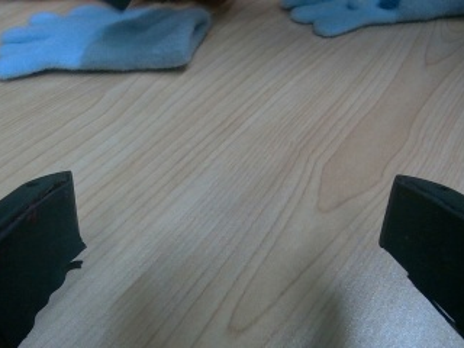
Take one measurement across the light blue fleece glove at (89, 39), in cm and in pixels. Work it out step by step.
Real size: about 13.5 cm
Edges: (0, 45), (205, 32)
Size in pixels = sqrt((205 - 0)^2 + (45 - 32)^2) = 205 px
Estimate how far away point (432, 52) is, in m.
0.19
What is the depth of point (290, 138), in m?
0.15
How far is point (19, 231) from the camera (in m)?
0.07
